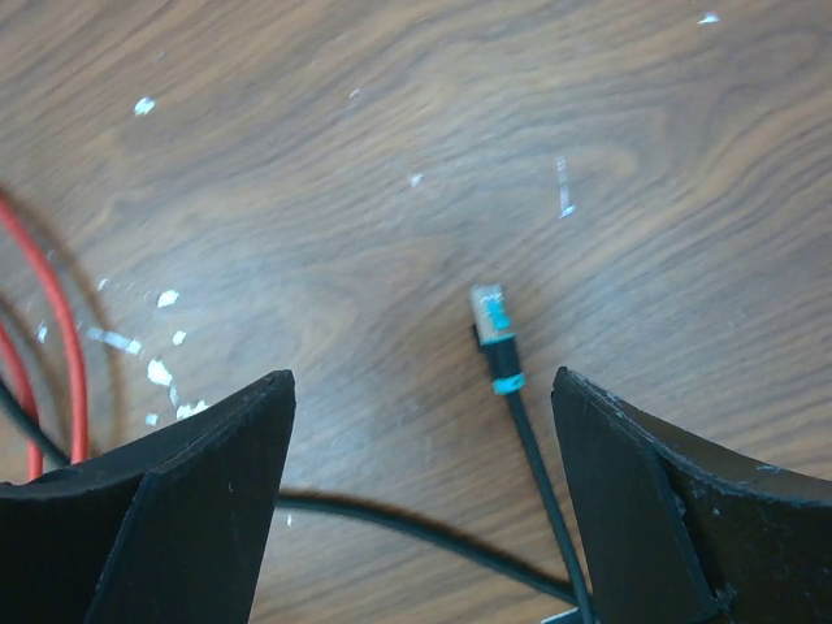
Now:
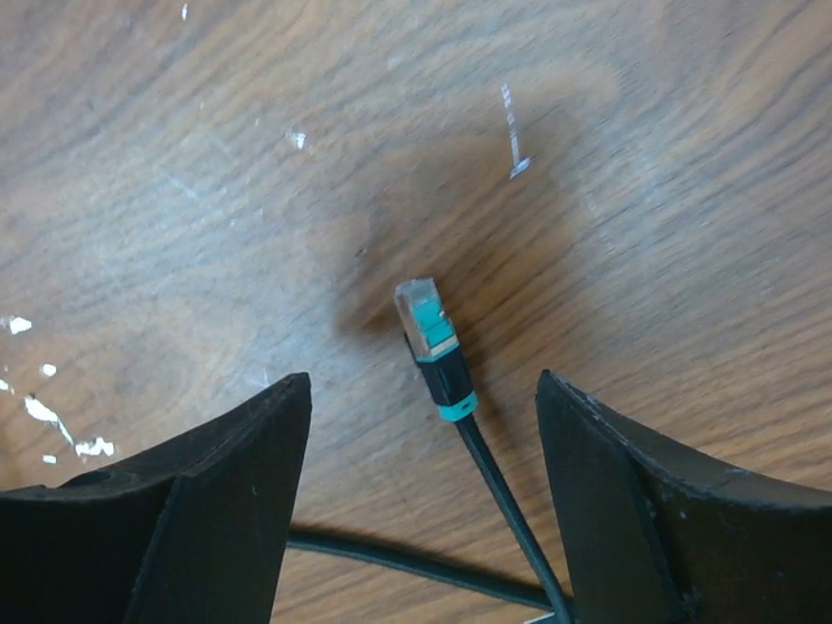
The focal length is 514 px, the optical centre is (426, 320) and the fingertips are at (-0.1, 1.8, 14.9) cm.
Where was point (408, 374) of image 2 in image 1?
[470, 363]
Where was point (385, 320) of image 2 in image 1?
[458, 316]
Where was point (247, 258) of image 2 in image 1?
[360, 259]
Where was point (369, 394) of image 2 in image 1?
[436, 377]
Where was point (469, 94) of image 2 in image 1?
[536, 160]
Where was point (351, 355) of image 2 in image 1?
[427, 343]
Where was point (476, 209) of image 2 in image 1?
[534, 238]
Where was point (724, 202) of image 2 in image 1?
[707, 248]
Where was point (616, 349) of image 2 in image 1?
[631, 353]
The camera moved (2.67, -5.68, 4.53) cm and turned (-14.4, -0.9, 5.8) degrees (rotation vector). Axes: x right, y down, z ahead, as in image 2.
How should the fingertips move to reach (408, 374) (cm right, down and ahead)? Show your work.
Same point in image 1: (470, 363)
Lens distortion: small
Without the rotation = (470, 363) rotated by (14.4, 0.9, -5.8) degrees = (476, 228)
Disparity in y = 228 − 374 = -146 px
Pixels from centre = 228 − 320 = -92 px
Depth = (focal length × move down − pixels from centre × move ahead) / disparity = (514 × (-5.68) − (-92) × 4.53) / (-146) = (-2919.52 − (-416.76)) / (-146) = -2502.76 / (-146) = 17.1 cm
Right of the camera = (x − centre x) × depth / focal length = (408 − 426) × 17.1 / 514 = -0.6 cm
Down from the camera = (y − centre y) × depth / focal length = (374 − 320) × 17.1 / 514 = 1.8 cm
From the fingertips = (right, down, depth) − fingertips = (-0.6, 1.8, 17.1) − (-0.1, 1.8, 14.9) = (-0.5, 0.0, 2.2) cm
Between the fingers? maybe
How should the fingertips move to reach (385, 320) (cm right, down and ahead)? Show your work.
Same point in image 1: (458, 316)
Lens distortion: small
Without the rotation = (458, 316) rotated by (14.4, 0.9, -5.8) degrees = (460, 180)
Disparity in y = 180 − 320 = -140 px
Pixels from centre = 180 − 320 = -140 px
Depth = (focal length × move down − pixels from centre × move ahead) / disparity = (514 × (-5.68) − (-140) × 4.53) / (-140) = (-2919.52 − (-634.2)) / (-140) = -2285.32 / (-140) = 16.3 cm
Right of the camera = (x − centre x) × depth / focal length = (385 − 426) × 16.3 / 514 = -1.3 cm
Down from the camera = (y − centre y) × depth / focal length = (320 − 320) × 16.3 / 514 = 0.0 cm
From the fingertips = (right, down, depth) − fingertips = (-1.3, 0.0, 16.3) − (-0.1, 1.8, 14.9) = (-1.2, -1.8, 1.4) cm
Between the fingers? no
